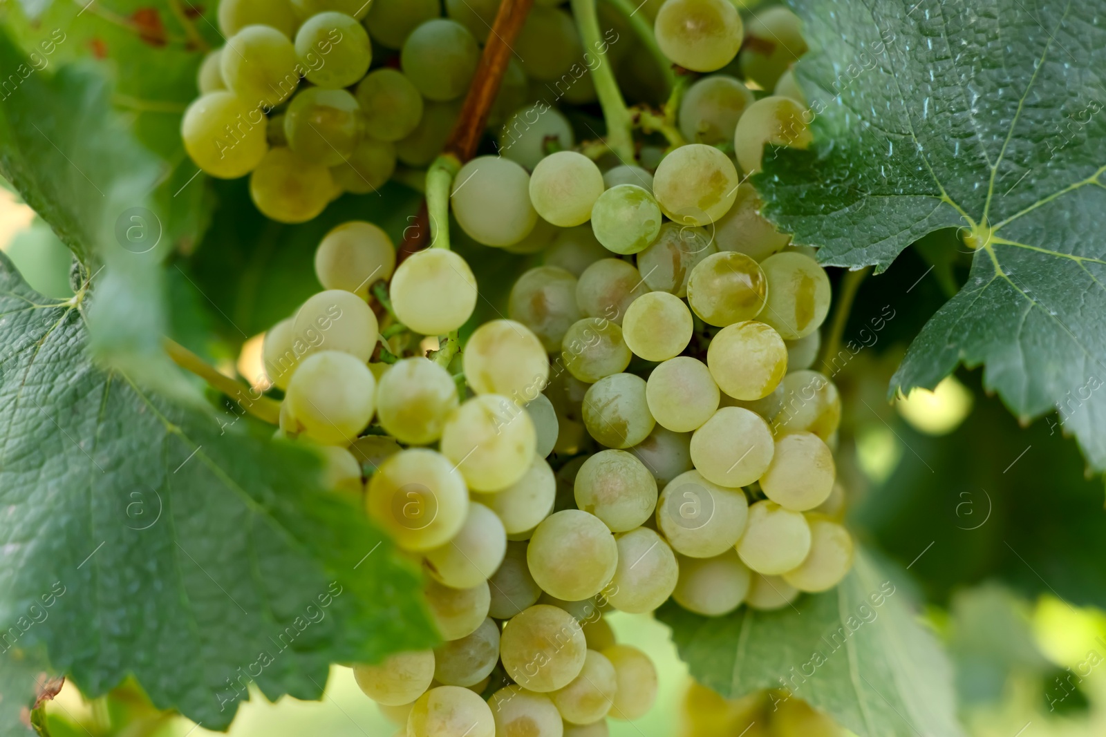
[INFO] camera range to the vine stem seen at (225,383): 20.0 centimeters
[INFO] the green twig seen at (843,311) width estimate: 0.3 centimeters
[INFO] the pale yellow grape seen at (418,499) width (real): 1.5 centimeters
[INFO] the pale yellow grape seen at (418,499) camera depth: 16.3 centimeters
